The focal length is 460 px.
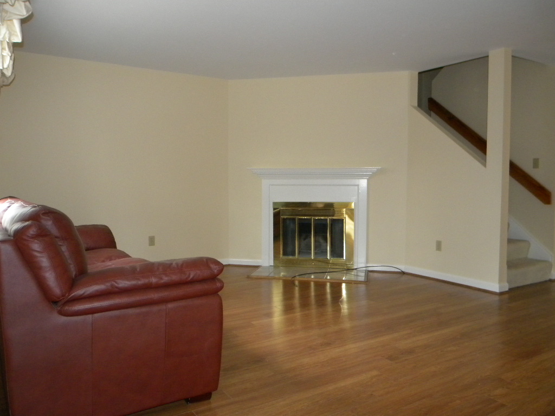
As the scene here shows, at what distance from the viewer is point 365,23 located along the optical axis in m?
3.50

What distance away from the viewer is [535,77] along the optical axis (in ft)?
16.3

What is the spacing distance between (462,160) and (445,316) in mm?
1734

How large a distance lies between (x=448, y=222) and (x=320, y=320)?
207cm

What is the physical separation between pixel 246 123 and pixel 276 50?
1.37m

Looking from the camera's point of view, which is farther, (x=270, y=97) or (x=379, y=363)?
(x=270, y=97)

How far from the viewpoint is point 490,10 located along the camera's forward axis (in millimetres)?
3234

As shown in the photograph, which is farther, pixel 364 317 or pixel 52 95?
pixel 52 95

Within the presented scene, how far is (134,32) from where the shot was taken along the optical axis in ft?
12.2

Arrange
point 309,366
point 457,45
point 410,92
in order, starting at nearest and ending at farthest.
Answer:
point 309,366 < point 457,45 < point 410,92

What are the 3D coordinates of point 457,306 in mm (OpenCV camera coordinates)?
(1515, 829, 3896)

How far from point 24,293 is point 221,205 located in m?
3.78

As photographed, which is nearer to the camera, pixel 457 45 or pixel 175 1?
pixel 175 1

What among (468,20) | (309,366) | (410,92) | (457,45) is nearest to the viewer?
(309,366)

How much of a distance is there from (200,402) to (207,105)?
3.82m

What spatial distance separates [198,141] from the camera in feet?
17.5

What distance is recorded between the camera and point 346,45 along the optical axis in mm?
4070

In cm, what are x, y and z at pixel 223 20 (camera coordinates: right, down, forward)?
(-41, -140, 345)

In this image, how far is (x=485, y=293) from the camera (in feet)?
14.2

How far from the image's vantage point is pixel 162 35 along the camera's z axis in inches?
150

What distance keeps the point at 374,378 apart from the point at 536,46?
343cm

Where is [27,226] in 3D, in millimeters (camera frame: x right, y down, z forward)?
(-972, 71, 1796)

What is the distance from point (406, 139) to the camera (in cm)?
514
